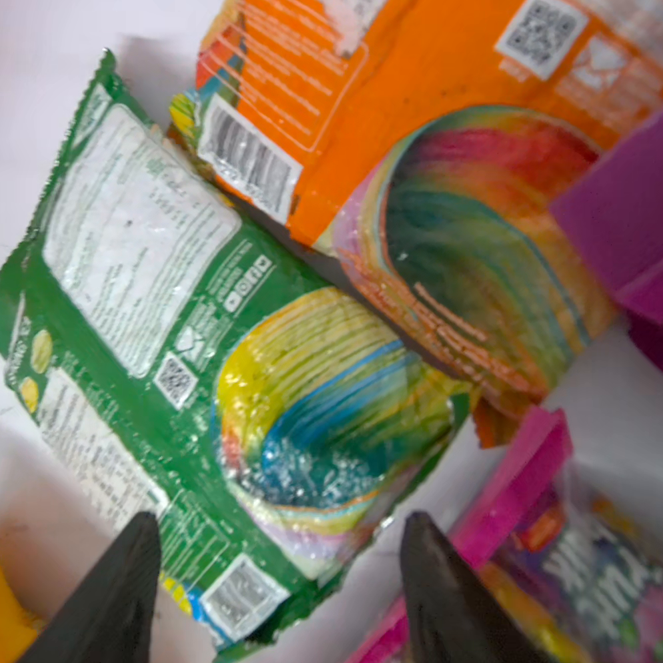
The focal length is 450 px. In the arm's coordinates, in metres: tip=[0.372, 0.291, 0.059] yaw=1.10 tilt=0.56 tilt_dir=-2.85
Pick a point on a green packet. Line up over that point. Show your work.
Green packet: at (233, 405)
Spot straight below the gripper: (316, 491)
Gap right in the image ≈ -0.023 m
Gap up in the image ≈ 0.019 m
Image right, in the arm's axes = (cos(yaw), sin(yaw)) = (cos(1.10), sin(1.10)) = (0.454, 0.891)
Image up, in the arm's axes = (-sin(yaw), cos(yaw)) = (-0.891, 0.454)
Move = gap right × image right + gap up × image up = -0.023 × (0.454, 0.891) + 0.019 × (-0.891, 0.454) = (-0.027, -0.012) m
New position = tip + move = (0.372, 0.291) + (-0.027, -0.012) = (0.345, 0.279) m
Length of the move = √((-0.027)² + (-0.012)²) = 0.030 m
Lined up to begin with (within 0.02 m)? 0.030 ≥ 0.02, so no
